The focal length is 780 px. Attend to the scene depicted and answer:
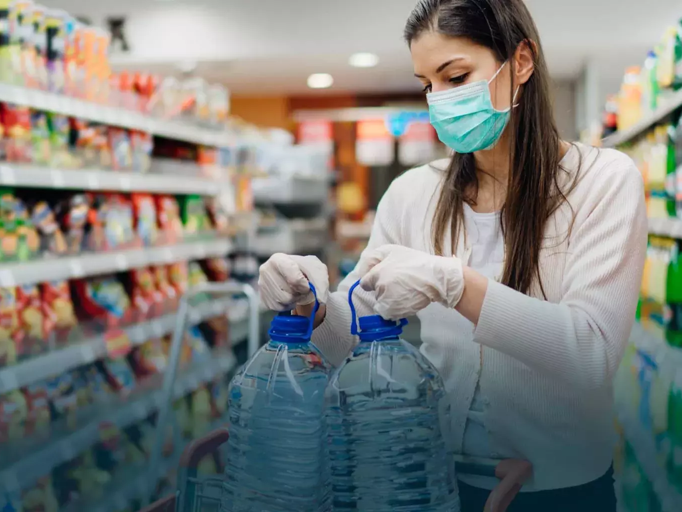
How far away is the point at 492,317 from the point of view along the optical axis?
0.96m

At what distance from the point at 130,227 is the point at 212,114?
1335 mm

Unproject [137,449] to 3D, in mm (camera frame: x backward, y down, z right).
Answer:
(-2262, 553, -580)

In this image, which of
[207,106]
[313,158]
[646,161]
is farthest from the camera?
[313,158]

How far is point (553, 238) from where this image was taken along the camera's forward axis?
3.75 ft

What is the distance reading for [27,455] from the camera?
204 centimetres

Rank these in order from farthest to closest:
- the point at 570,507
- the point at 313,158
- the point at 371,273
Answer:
the point at 313,158
the point at 570,507
the point at 371,273

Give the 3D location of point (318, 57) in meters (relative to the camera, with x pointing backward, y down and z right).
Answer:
(-6.62, -1.68, -0.19)

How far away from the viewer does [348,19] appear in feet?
20.2

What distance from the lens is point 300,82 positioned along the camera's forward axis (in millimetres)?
8210

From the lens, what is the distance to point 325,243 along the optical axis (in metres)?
7.00

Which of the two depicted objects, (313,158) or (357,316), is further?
(313,158)

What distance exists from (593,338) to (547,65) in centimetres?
49

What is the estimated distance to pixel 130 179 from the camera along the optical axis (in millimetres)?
3807

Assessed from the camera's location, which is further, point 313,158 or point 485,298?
point 313,158

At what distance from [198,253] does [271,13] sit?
2.79 meters

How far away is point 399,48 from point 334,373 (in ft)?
17.9

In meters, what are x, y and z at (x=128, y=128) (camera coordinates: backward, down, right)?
(-3.97, -0.64, -1.06)

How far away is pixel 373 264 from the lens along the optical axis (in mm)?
970

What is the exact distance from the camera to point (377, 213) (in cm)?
135

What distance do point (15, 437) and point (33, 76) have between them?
4.88ft

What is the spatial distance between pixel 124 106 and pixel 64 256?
2.85ft

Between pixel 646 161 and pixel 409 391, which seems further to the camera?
pixel 646 161
